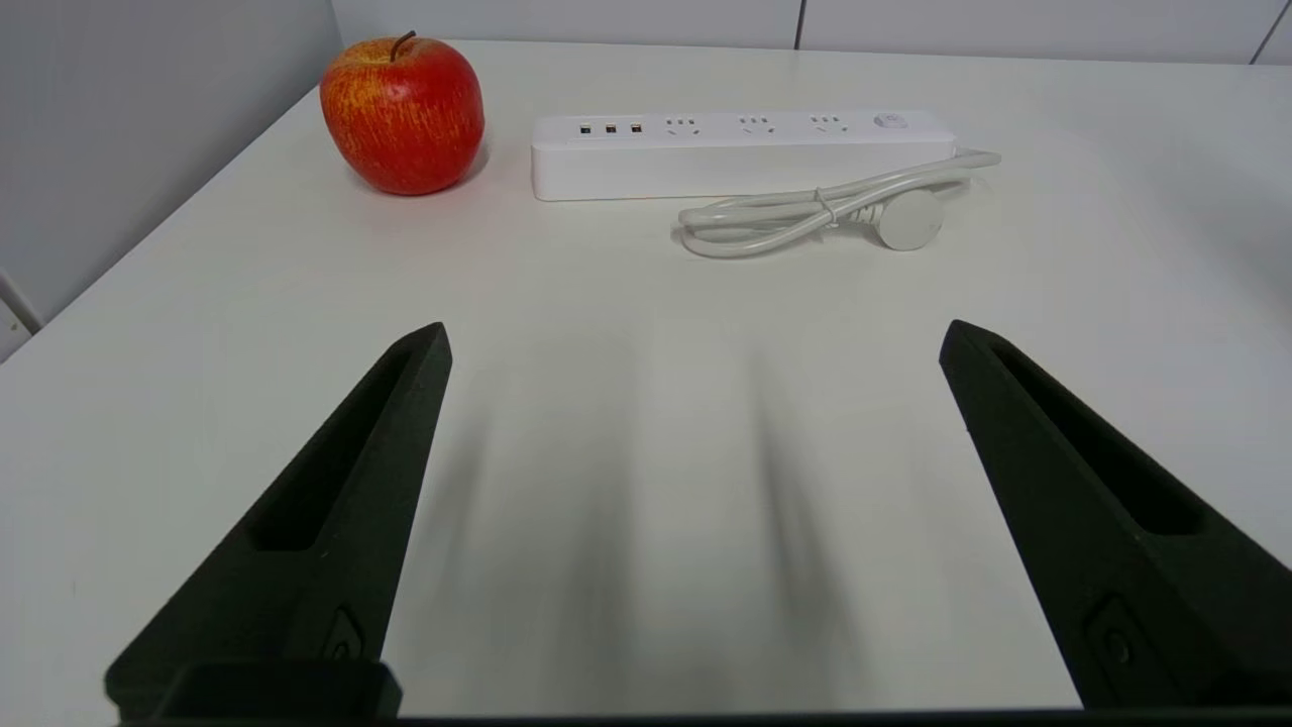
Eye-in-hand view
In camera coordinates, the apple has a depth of 0.32 m.
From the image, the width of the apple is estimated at 0.08 m.
